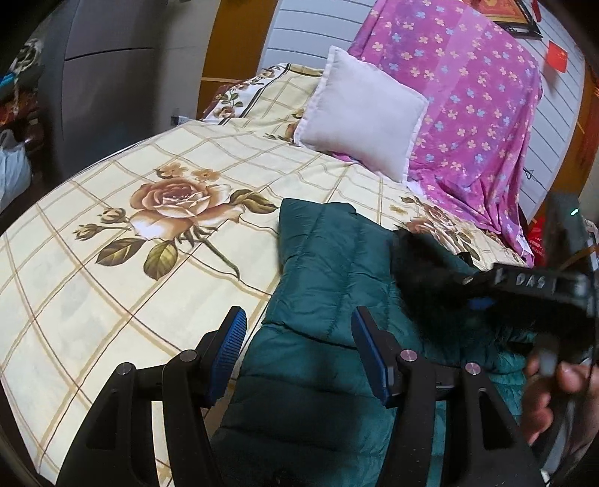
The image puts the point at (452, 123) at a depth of 26.7 inches.
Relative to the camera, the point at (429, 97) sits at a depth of 25.3 inches.
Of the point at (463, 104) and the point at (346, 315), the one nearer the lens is the point at (346, 315).
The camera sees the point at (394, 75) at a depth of 25.5 inches.
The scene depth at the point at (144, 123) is 41.8 inches.
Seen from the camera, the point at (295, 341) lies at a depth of 6.8 inches.
